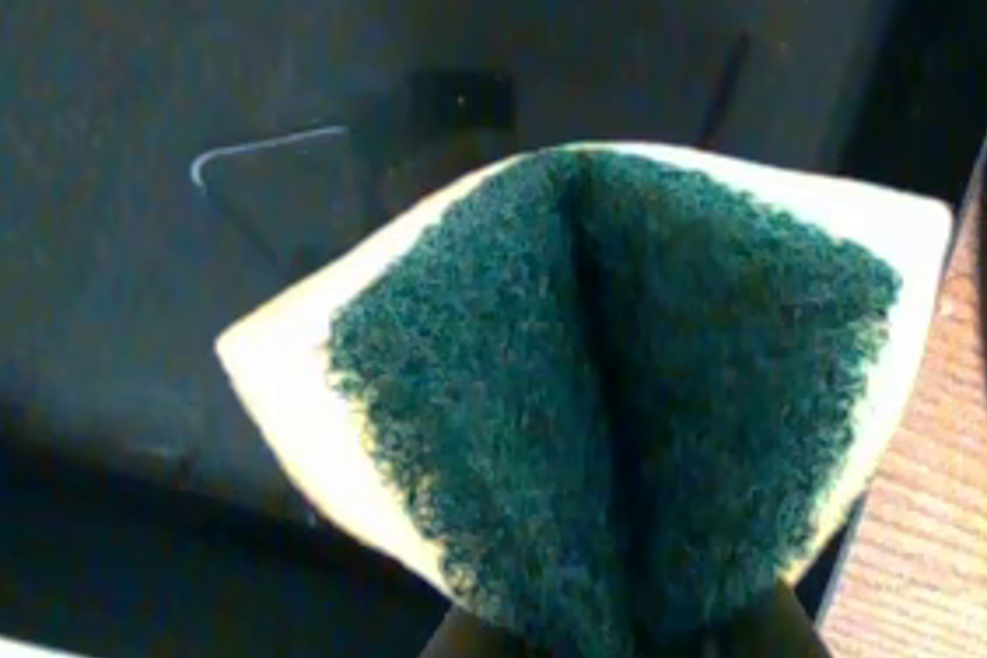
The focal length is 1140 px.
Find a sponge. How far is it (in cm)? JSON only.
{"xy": [579, 390], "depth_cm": 8.6}
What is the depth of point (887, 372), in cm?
8.1
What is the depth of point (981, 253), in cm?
23.2
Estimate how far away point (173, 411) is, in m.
0.209
